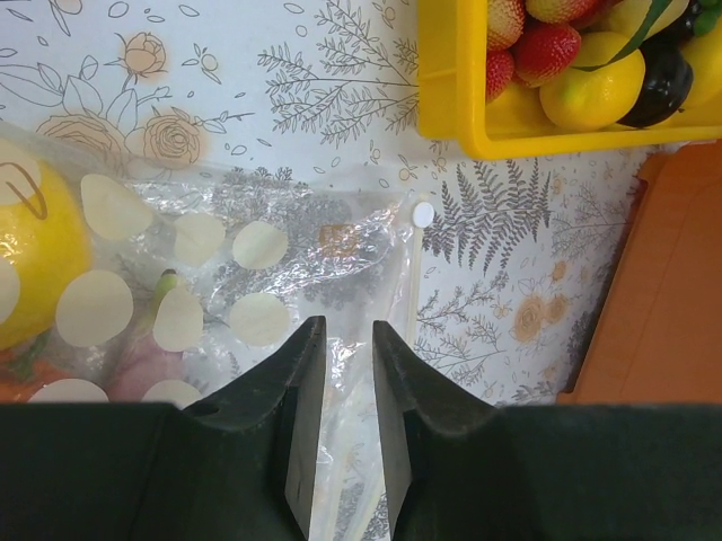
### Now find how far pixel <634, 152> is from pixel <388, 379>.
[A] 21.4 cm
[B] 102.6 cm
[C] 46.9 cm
C

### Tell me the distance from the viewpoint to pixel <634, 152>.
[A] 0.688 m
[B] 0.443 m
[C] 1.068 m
B

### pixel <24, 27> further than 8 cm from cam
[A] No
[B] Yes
B

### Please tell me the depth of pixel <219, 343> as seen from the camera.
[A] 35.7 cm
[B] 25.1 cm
B

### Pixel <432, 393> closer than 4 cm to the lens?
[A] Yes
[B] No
B

